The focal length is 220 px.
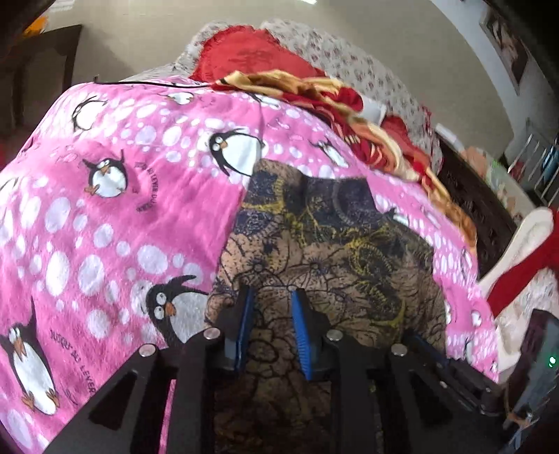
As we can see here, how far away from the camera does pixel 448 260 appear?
23.0 cm

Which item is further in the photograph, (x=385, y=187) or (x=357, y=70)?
(x=357, y=70)

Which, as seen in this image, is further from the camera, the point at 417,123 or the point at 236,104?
the point at 417,123

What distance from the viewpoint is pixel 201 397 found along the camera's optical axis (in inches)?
1.81

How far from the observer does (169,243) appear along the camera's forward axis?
0.12 meters

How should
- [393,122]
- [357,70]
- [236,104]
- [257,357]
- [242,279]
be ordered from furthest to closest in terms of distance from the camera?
[393,122] → [357,70] → [236,104] → [242,279] → [257,357]

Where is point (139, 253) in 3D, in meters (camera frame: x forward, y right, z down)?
(0.108, -0.076, 0.008)

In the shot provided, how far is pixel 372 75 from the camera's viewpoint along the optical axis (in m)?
0.61

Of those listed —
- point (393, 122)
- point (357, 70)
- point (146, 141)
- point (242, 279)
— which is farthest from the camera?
point (393, 122)

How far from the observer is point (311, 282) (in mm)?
133

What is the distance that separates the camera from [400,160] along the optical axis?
0.30 m

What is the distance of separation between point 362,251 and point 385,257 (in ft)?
0.09

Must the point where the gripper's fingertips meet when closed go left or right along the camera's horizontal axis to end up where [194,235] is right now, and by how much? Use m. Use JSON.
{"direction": "left", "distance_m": 0.049}

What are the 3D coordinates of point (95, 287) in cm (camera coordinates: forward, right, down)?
(8.4, -9.4, 2.6)

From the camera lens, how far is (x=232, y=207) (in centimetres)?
16.0

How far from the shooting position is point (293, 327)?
0.11 meters

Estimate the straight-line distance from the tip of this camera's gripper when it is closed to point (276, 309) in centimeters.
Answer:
1.7

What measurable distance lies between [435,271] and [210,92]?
36.8 centimetres

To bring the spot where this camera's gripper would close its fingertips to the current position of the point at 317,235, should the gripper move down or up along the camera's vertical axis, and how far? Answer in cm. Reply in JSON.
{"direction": "up", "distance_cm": 3.7}

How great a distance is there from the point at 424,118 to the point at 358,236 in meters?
1.11

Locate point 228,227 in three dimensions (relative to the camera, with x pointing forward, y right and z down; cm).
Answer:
(15.2, -3.0, -0.8)

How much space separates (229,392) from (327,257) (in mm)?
106

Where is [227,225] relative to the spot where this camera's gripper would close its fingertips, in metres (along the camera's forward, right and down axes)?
(0.021, -0.030, -0.044)

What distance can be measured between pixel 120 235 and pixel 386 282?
19.4cm

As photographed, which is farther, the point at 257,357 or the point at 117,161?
the point at 117,161

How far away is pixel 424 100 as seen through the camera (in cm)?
86.7

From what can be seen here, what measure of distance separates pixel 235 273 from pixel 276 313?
0.105 ft
